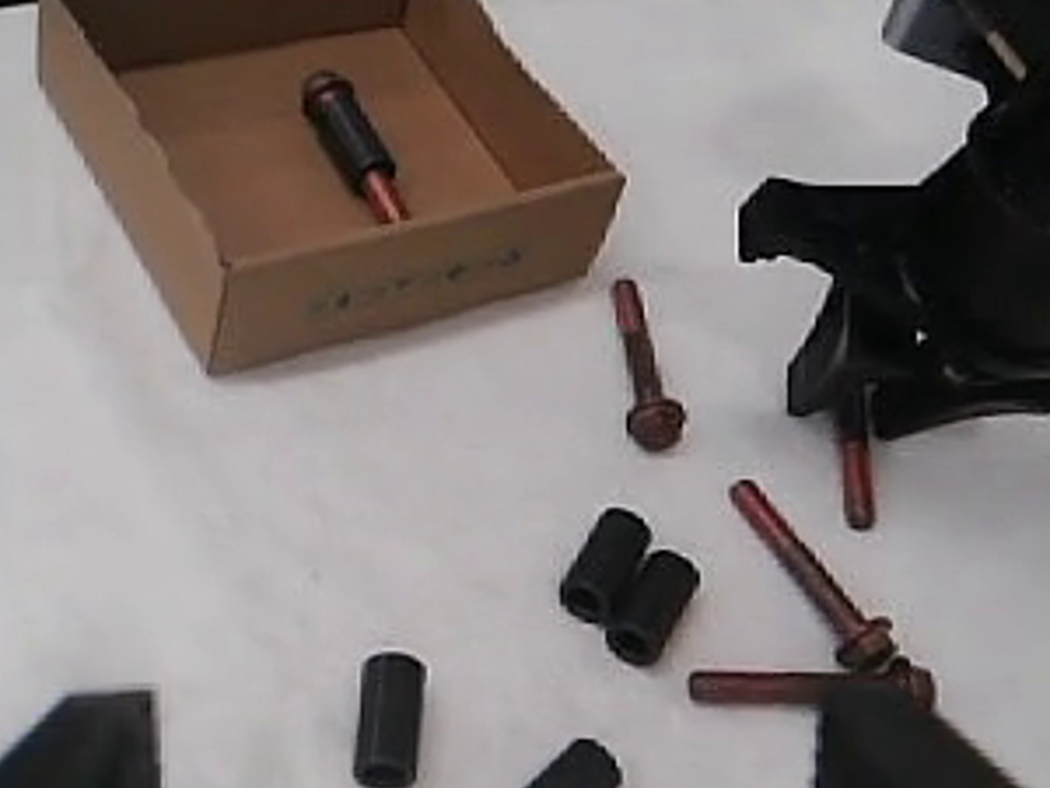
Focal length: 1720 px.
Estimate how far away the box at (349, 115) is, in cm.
62.8
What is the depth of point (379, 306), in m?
0.578
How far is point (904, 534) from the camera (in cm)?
58.9
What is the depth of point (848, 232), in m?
0.539
